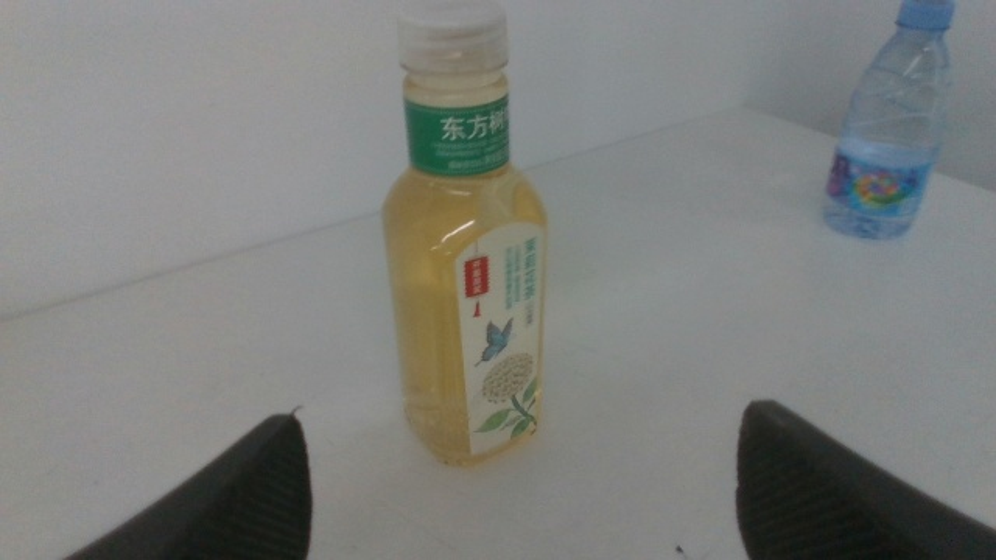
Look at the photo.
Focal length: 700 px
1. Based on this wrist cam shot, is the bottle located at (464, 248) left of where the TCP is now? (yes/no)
Yes
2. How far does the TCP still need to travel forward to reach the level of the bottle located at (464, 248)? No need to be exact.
The gripper's remaining advance to be level with the bottle located at (464, 248) is 0.16m.
